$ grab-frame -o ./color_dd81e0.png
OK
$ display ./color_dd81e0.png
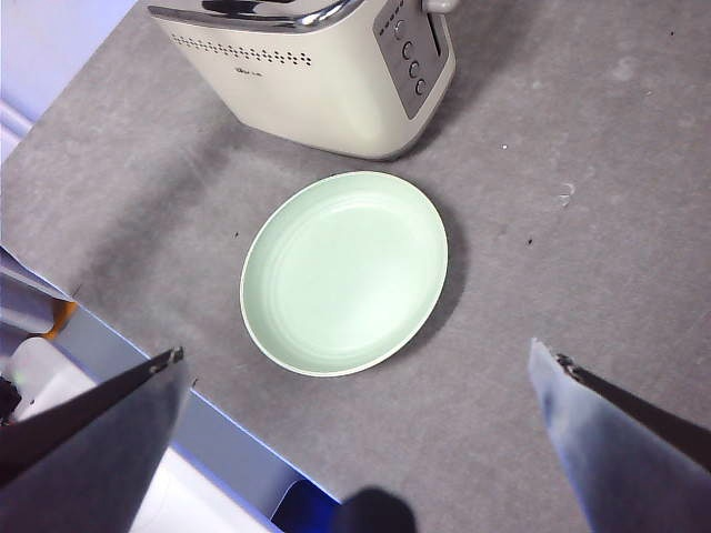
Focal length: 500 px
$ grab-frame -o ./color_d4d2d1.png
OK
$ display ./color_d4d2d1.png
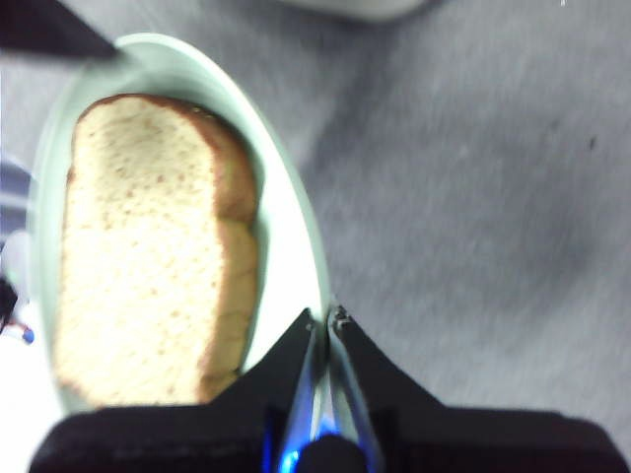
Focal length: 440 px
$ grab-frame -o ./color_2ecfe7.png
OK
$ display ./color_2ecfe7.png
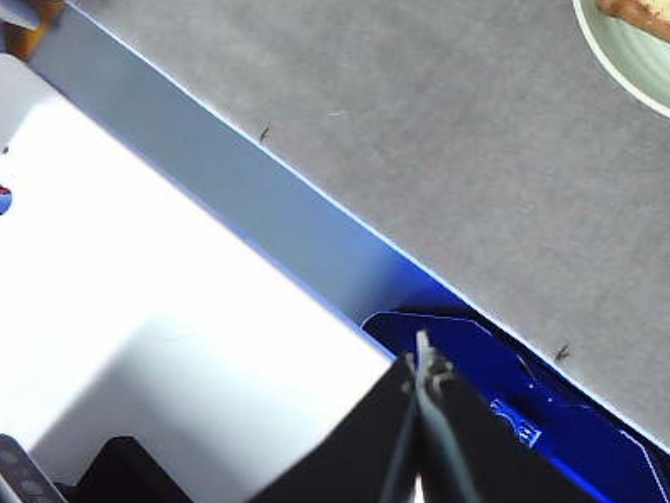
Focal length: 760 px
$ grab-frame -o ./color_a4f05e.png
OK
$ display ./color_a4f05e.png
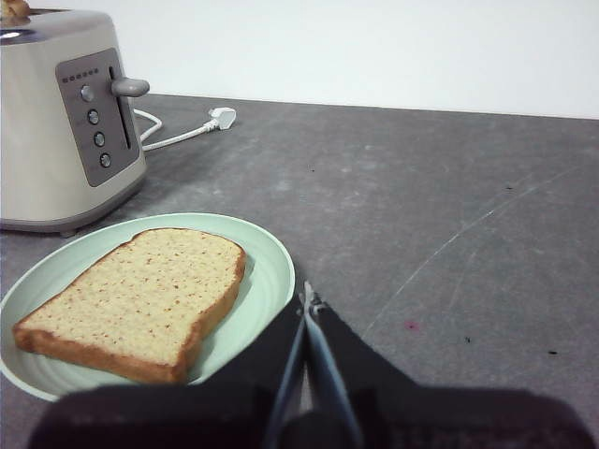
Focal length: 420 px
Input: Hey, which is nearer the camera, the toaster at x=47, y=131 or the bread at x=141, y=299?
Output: bread
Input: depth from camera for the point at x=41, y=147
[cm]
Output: 34.6
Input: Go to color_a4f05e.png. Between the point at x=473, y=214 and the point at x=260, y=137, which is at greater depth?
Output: point at x=260, y=137
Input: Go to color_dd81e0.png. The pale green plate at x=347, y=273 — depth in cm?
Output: 46.1
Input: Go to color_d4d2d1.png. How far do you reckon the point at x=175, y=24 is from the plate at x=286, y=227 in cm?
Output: 38.1
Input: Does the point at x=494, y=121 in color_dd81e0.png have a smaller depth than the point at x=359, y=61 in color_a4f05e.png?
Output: Yes.
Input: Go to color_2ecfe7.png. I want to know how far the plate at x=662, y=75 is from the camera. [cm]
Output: 35.0
